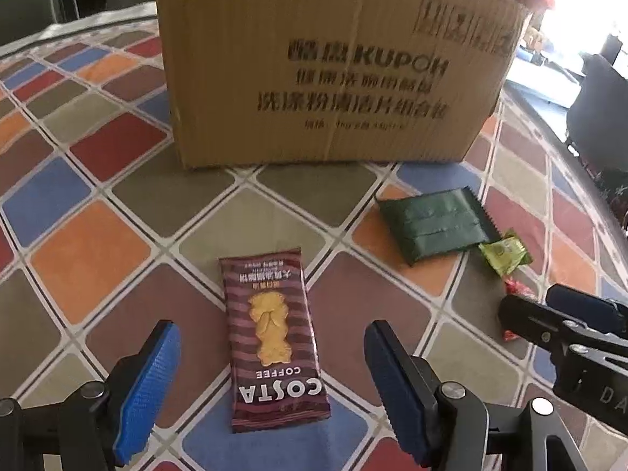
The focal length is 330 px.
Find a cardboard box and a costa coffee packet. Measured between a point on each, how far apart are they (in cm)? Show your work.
Cardboard box: at (298, 49), depth ≈ 15.4 cm
Costa coffee packet: at (277, 382), depth ≈ 14.1 cm
Difference across the image ≈ 16.5 cm
Depth difference = 15.4 - 14.1 = 1.3 cm
Straight-line distance = sqrt(difference across the image^2 + depth difference^2) = sqrt(16.5^2 + 1.3^2) = 16.6 cm
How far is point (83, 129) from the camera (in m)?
0.253
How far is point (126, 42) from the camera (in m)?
0.376
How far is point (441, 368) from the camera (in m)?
0.153
